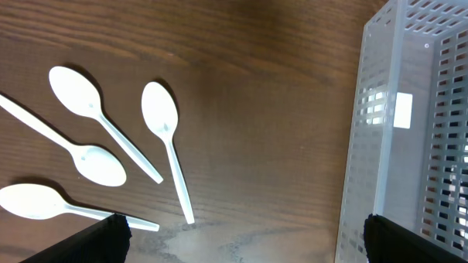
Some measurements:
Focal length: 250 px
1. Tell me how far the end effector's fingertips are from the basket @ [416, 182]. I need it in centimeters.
32.5
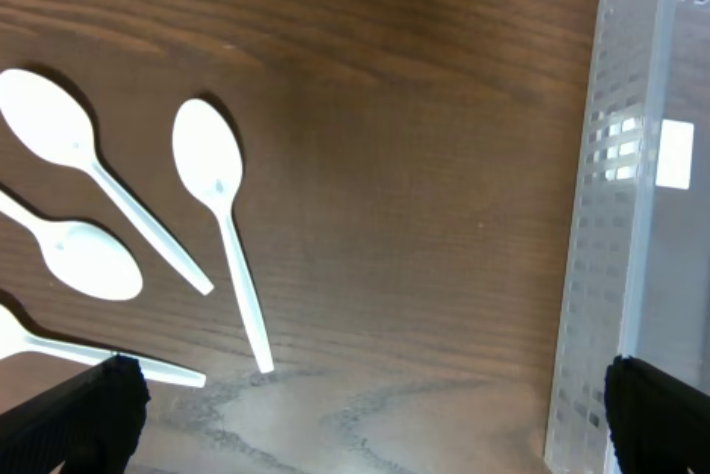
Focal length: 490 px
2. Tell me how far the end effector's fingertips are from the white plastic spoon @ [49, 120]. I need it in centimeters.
28.1
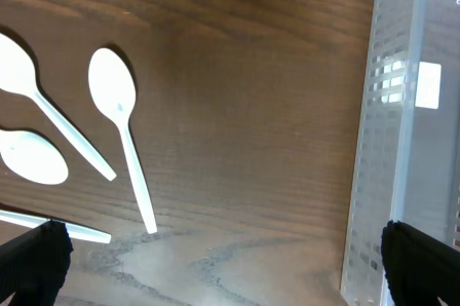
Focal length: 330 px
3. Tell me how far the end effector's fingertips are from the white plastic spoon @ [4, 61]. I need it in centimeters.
28.1
